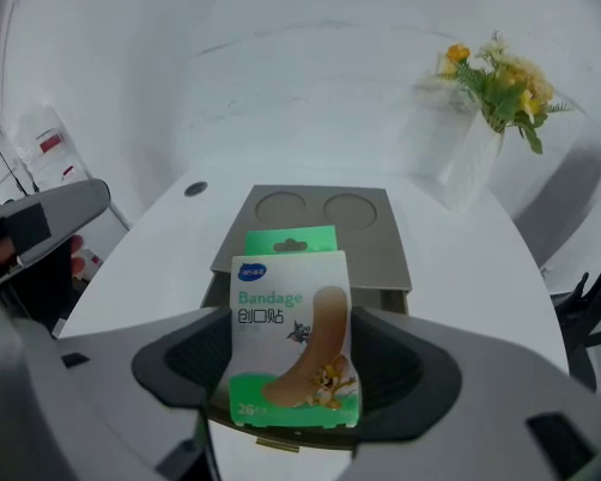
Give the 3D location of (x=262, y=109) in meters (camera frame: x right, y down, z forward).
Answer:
(-0.080, -0.287, 0.332)

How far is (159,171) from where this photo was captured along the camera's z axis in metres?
0.520

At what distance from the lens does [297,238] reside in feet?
0.373

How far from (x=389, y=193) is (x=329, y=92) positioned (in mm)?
238

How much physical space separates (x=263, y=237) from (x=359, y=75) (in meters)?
0.360

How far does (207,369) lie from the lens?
66 millimetres

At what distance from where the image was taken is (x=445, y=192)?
1.020 feet

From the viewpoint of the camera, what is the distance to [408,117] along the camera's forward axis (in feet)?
0.961

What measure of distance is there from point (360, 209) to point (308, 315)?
195 mm

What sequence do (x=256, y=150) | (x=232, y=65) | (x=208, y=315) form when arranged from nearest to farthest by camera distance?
(x=208, y=315) < (x=232, y=65) < (x=256, y=150)

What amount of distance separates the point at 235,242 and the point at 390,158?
0.378 meters

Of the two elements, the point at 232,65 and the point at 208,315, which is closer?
the point at 208,315

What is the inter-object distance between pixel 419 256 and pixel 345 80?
34.1 cm

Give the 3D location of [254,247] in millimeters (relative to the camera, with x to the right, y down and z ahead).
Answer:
(-29, 4, 113)

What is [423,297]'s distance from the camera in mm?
219

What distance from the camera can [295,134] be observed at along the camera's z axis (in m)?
0.369

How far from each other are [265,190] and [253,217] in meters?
0.063

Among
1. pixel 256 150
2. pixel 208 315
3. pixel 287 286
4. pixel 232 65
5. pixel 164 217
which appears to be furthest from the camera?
pixel 256 150

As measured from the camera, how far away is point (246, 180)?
0.412m

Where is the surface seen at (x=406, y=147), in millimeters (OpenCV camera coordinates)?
(239, -200, 343)

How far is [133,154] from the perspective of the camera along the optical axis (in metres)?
0.474

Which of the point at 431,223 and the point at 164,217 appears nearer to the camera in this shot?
the point at 431,223
